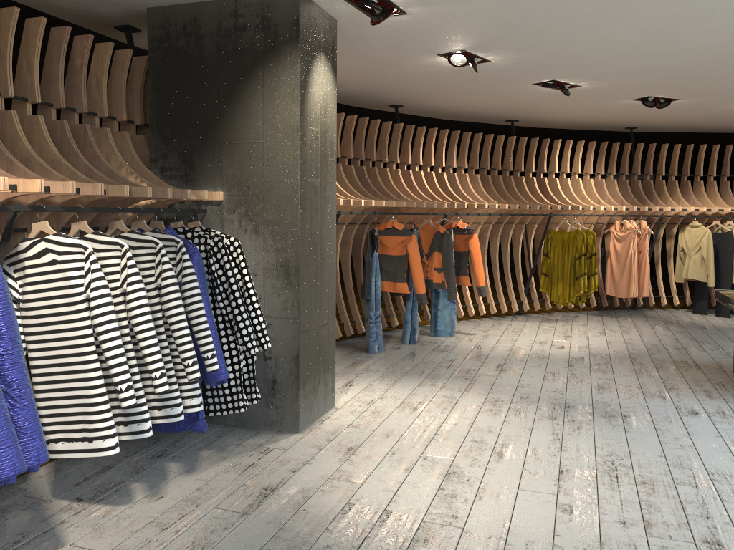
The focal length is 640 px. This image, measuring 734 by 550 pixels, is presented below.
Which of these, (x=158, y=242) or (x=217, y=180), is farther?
(x=217, y=180)

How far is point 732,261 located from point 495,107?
411cm

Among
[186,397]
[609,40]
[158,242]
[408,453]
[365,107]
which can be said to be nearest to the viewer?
[158,242]

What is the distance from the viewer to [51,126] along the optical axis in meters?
3.83

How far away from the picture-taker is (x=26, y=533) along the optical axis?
110 inches

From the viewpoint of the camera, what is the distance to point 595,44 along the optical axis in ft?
16.6

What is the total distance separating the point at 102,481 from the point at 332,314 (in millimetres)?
1864

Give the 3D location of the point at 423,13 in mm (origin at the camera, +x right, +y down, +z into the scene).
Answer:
(381, -1701, 4306)

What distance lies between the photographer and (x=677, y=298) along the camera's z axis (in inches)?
377

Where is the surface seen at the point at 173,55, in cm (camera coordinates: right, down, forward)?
(-128, -138, 420)

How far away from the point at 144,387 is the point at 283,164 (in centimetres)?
157

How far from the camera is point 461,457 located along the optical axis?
372cm

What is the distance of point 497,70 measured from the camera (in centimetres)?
598

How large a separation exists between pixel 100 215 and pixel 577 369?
4279mm

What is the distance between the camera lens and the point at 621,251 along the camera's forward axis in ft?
28.9

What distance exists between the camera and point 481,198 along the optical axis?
8.47 m

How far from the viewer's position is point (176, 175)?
425cm

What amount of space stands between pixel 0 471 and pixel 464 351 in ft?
16.3

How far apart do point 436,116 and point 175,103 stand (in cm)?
518

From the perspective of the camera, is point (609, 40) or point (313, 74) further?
point (609, 40)

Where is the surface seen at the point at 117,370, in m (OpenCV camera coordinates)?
(-1.09, 0.46, 2.77)

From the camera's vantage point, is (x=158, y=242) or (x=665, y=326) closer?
(x=158, y=242)

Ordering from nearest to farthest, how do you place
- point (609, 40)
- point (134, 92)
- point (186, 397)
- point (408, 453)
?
point (186, 397), point (408, 453), point (134, 92), point (609, 40)
